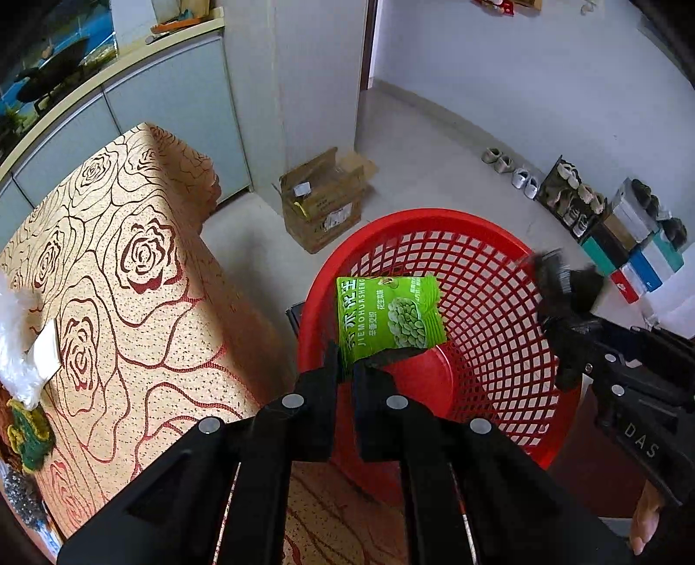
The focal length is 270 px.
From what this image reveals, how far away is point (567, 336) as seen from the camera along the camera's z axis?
0.107m

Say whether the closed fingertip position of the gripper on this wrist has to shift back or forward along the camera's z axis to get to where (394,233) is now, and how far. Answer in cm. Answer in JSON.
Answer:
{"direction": "forward", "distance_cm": 5.5}

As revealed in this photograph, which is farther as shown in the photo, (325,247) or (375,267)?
(325,247)

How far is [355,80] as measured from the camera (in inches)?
25.98

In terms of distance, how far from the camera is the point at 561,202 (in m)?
1.099

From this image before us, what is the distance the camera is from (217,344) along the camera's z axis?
130 mm

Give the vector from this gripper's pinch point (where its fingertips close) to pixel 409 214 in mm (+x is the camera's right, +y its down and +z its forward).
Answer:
(46, -86, 52)

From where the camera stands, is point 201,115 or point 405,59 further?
point 405,59

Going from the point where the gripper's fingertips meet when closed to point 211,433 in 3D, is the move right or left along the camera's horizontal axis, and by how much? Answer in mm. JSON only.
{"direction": "left", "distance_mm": 37}

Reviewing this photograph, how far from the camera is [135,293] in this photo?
0.448 ft

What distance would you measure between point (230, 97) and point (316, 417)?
95.2cm

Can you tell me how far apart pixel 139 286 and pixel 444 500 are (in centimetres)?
19.1

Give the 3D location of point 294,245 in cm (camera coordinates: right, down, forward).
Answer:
(-18.9, -14.8, 96.9)

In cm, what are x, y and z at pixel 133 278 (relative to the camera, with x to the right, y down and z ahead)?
(-14.6, -0.5, 14.1)

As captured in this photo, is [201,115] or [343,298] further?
[201,115]

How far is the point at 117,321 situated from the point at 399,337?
17.3 cm

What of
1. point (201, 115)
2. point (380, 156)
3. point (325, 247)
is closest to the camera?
point (201, 115)

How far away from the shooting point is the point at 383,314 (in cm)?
11.7

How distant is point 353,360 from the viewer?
10.7cm

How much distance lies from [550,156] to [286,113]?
1.545 meters

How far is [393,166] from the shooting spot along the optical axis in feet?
4.010

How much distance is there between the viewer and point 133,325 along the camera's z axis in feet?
0.416

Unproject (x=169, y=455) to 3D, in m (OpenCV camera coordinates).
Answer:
(-0.046, 0.045, 0.048)

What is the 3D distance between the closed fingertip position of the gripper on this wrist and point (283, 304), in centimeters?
76.6

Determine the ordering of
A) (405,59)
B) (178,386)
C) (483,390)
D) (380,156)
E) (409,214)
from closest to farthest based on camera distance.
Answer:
(178,386) → (409,214) → (483,390) → (380,156) → (405,59)

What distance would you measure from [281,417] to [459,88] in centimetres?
195.5
